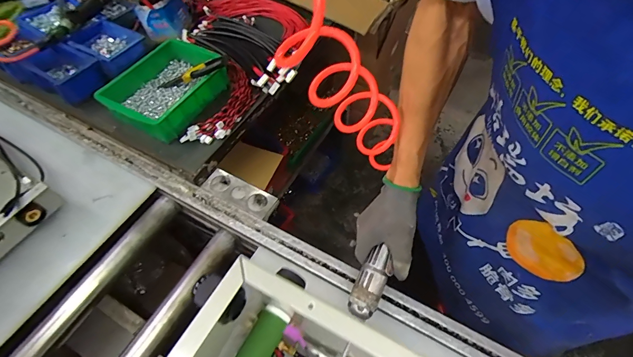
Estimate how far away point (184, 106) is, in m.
0.745
